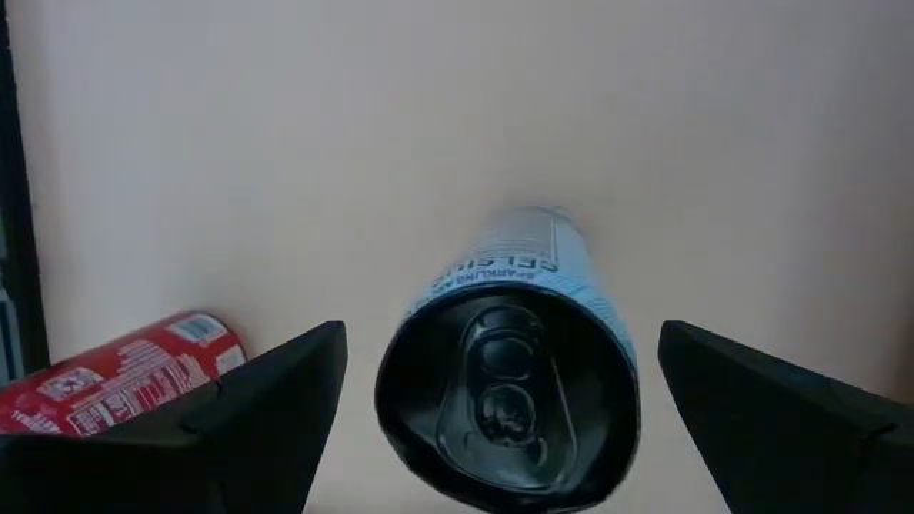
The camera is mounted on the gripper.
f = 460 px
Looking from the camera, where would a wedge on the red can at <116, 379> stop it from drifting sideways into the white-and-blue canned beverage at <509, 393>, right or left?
right
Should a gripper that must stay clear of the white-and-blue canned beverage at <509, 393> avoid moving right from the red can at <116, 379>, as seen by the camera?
yes
